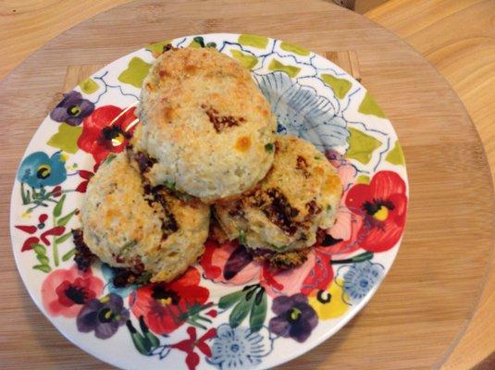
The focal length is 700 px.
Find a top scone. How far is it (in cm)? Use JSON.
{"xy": [204, 126], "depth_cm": 34.3}
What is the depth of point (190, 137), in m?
0.340
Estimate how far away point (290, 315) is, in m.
0.346
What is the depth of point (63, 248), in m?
0.375
